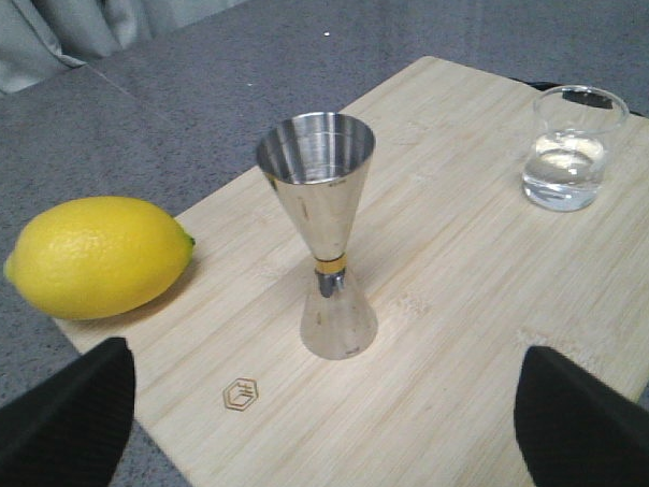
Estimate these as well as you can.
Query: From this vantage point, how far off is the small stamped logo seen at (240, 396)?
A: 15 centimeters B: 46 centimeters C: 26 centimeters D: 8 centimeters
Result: C: 26 centimeters
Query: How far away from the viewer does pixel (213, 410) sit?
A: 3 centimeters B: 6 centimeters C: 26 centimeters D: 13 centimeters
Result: C: 26 centimeters
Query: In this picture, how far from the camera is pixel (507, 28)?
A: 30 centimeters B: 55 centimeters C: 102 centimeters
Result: B: 55 centimeters
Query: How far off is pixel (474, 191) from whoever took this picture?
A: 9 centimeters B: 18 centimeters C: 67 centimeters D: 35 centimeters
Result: D: 35 centimeters
